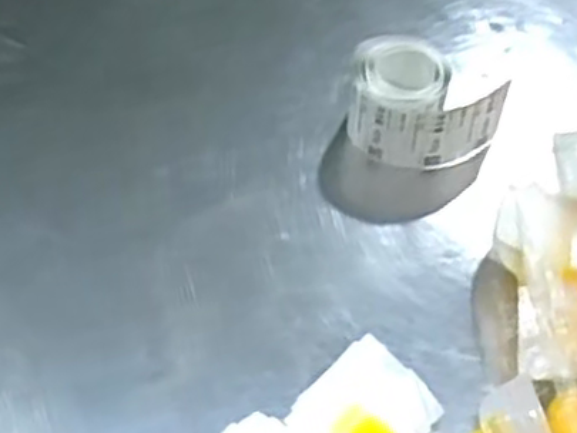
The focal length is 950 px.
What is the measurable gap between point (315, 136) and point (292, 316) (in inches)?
6.07

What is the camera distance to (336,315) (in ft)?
2.025

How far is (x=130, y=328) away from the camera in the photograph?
0.617 m

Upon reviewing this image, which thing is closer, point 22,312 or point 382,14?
point 22,312

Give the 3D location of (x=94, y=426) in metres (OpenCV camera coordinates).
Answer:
(-0.119, 0.129, 0.579)

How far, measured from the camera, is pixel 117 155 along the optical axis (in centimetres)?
69.0

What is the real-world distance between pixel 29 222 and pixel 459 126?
30.9cm

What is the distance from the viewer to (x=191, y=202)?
66.9 cm

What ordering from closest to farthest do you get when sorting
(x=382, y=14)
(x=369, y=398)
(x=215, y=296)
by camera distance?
(x=369, y=398), (x=215, y=296), (x=382, y=14)

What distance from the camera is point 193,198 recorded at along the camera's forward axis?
0.671m

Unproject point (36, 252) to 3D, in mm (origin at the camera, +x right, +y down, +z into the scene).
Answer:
(-174, 25, 647)

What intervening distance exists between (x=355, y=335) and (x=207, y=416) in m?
0.108

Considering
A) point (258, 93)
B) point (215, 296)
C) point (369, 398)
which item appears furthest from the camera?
point (258, 93)

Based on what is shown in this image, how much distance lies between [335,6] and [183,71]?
147mm

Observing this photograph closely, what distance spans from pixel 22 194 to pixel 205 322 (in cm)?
16.9

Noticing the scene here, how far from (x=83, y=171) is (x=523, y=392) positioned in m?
0.341

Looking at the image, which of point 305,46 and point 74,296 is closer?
point 74,296

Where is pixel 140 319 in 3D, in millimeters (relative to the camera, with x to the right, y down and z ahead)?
(-98, 68, 620)

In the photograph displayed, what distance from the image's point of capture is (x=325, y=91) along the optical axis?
73.0 centimetres

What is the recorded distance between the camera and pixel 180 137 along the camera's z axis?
70.2 cm

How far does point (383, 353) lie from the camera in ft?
1.928

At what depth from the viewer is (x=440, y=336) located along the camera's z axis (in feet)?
2.005
